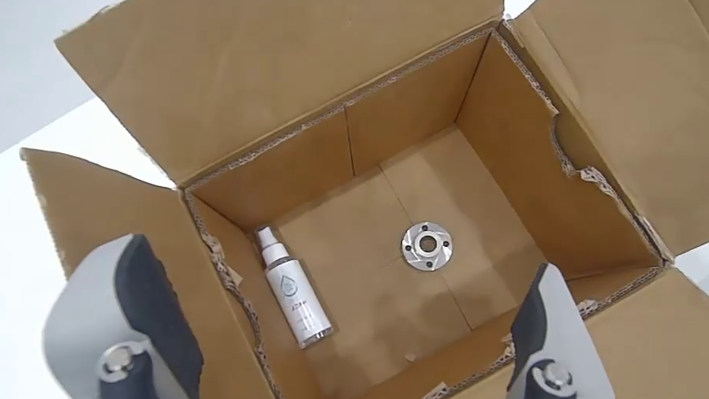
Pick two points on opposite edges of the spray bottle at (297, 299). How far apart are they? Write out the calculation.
True size ≈ 13.8 cm
Opposite edges: (261, 228), (318, 340)
Size in pixels = √((318 − 261)² + (340 − 228)²) = 126 px
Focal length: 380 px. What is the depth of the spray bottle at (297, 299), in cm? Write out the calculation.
Distance from the camera = focal length × true size ÷ size in pixels = 380 × 13.8 ÷ 126 = 41.6 cm
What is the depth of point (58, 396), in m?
0.431
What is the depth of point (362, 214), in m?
0.447
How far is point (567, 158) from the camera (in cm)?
30.9
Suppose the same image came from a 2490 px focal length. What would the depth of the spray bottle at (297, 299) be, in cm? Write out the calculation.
Distance from the camera = focal length × true size ÷ size in pixels = 2490 × 13.8 ÷ 126 = 272.7 cm
